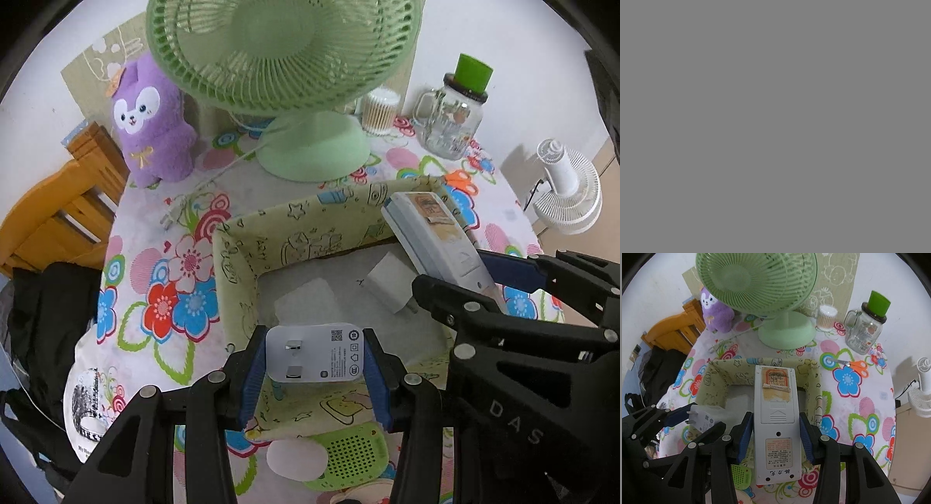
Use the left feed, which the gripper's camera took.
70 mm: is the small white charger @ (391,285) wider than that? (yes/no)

No

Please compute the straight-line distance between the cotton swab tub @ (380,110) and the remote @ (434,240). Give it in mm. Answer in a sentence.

Taking depth into account, the cotton swab tub @ (380,110) and the remote @ (434,240) are 305 mm apart.

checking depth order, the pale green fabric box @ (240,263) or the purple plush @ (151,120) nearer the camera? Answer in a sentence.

Between the pale green fabric box @ (240,263) and the purple plush @ (151,120), the lens is nearest to the pale green fabric box.

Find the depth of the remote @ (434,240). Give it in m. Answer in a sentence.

The camera is separated from the remote @ (434,240) by 0.112 m.

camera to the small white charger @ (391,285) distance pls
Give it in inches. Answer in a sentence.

The range from the camera to the small white charger @ (391,285) is 8.3 in.

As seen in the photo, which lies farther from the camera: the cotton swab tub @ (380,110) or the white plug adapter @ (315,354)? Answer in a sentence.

When the cotton swab tub @ (380,110) and the white plug adapter @ (315,354) are compared by camera distance, the farther is the cotton swab tub.

